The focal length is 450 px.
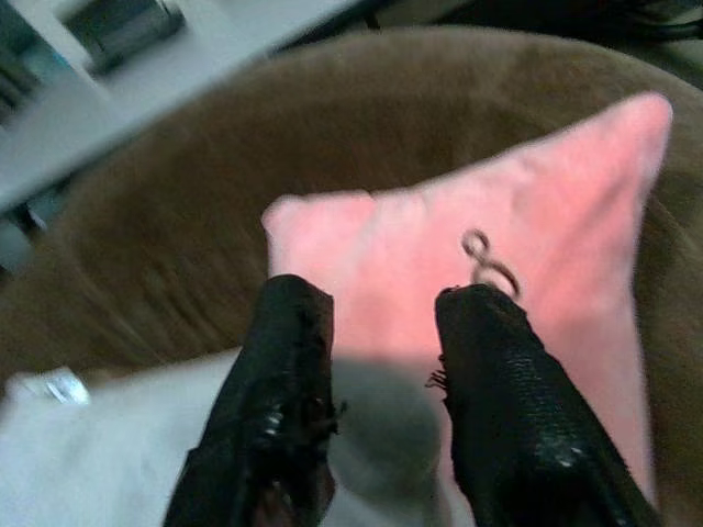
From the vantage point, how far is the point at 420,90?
0.346 meters

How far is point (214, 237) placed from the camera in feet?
1.423

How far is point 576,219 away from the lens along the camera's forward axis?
7.43 inches

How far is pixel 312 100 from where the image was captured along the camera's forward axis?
385mm

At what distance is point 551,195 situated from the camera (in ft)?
0.640

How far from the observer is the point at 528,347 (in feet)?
0.232

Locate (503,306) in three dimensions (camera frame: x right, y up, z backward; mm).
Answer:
(29, -9, -85)

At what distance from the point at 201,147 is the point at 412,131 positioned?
0.212m

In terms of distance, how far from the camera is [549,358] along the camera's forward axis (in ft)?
0.229

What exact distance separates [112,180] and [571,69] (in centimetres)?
44.2

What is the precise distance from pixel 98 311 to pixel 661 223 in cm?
51.7

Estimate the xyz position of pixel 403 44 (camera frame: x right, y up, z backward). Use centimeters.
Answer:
(4.2, 18.0, -37.2)

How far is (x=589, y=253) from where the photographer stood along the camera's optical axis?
0.618ft

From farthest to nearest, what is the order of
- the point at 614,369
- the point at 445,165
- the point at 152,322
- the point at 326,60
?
the point at 152,322, the point at 326,60, the point at 445,165, the point at 614,369

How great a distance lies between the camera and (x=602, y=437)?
61mm

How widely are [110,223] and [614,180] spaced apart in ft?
1.513

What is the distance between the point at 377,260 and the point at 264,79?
0.274 metres

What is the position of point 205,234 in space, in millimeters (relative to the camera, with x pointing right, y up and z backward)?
(-145, 24, -436)

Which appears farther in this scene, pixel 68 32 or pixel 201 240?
pixel 68 32

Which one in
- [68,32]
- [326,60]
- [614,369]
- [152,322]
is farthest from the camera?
[68,32]

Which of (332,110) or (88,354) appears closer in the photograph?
(332,110)

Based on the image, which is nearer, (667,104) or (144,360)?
(667,104)

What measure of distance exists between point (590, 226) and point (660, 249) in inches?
3.13
